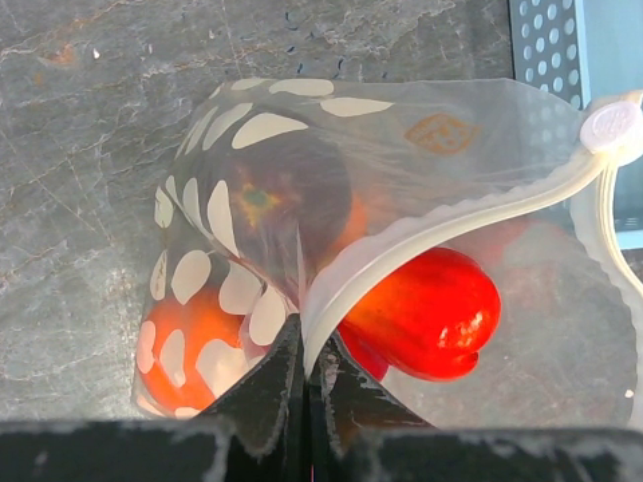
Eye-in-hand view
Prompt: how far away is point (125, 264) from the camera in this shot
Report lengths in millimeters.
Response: ~331 millimeters

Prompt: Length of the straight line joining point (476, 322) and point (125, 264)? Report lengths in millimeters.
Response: ~222 millimeters

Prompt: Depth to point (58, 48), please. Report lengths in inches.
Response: ~12.6 inches

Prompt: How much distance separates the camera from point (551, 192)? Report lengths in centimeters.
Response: ~13.4 centimeters

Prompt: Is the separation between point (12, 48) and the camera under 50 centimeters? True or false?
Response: true

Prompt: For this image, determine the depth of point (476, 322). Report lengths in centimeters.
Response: ~21.6 centimeters

